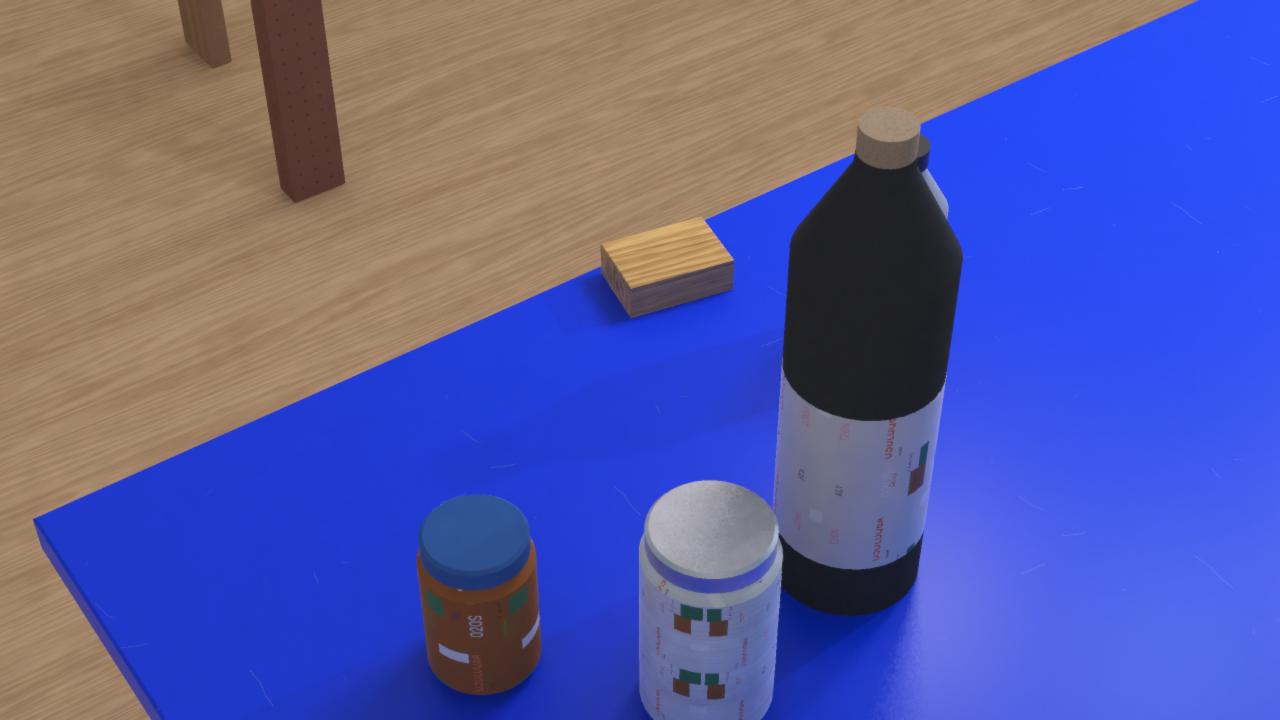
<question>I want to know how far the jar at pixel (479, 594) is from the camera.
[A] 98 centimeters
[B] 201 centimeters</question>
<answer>[A]</answer>
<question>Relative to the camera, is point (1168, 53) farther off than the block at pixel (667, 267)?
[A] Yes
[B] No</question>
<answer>[A]</answer>
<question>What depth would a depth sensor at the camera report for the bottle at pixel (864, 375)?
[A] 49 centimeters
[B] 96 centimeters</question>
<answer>[B]</answer>
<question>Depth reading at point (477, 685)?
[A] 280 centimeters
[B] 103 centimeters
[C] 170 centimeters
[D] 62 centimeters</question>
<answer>[B]</answer>
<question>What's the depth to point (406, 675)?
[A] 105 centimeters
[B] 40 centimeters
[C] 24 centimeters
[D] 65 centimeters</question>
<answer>[A]</answer>
